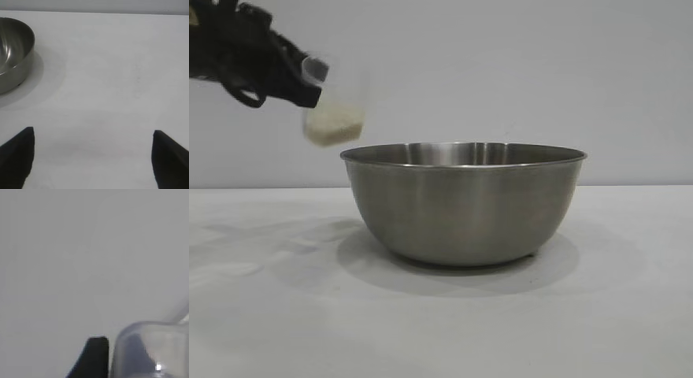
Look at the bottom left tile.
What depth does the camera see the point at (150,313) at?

0.444 m

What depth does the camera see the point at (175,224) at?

0.464 m

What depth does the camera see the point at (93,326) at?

0.429 m

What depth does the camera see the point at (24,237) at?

0.438 m

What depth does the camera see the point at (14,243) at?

0.437 m

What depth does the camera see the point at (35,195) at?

0.440 m

